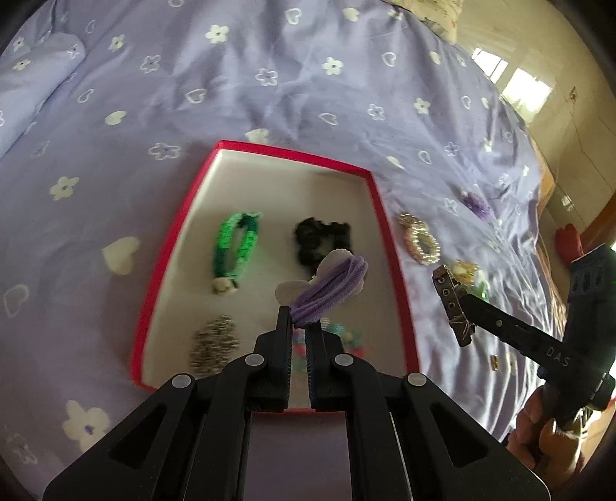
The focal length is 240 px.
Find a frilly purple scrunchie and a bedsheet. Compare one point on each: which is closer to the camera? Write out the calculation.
Frilly purple scrunchie: pixel (332, 289), depth ≈ 11.1 cm
Bedsheet: pixel (354, 82), depth ≈ 40.3 cm
Depths: 11.1 < 40.3
Answer: frilly purple scrunchie
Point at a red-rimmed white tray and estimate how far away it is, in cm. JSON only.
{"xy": [292, 187], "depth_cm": 28.7}
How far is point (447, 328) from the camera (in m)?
0.226
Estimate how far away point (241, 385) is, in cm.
6.6
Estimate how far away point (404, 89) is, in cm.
42.1
